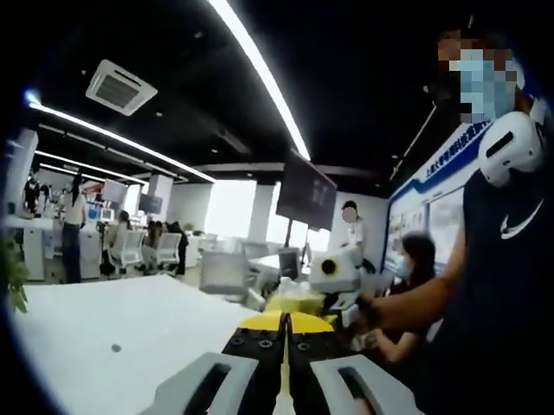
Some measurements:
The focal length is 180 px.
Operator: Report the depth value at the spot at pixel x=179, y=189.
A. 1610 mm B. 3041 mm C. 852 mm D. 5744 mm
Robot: D
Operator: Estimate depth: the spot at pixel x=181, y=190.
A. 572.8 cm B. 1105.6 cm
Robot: A
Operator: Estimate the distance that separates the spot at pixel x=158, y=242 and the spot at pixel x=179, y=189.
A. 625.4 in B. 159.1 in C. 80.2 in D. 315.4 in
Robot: B
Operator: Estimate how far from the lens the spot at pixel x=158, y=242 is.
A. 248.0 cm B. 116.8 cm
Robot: A
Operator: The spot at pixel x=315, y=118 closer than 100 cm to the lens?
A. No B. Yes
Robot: A
